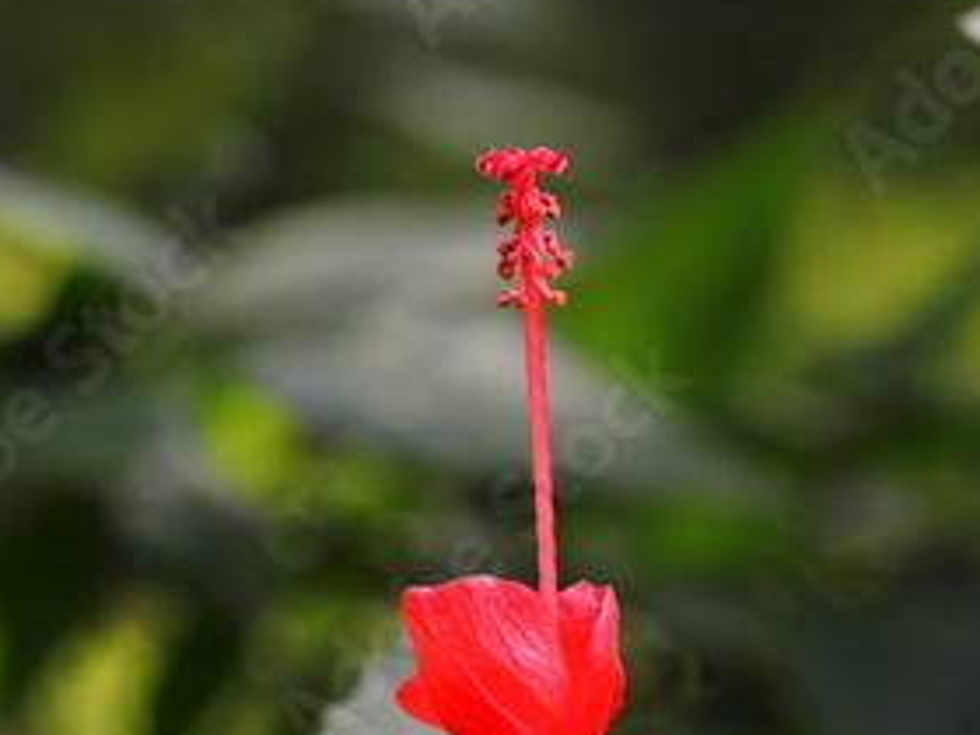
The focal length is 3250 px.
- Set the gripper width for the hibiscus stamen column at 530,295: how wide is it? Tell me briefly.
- The hibiscus stamen column at 530,295 has a width of 0.3 inches.
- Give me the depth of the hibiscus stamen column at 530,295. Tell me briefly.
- Measured from the camera, the hibiscus stamen column at 530,295 is 12.6 inches away.
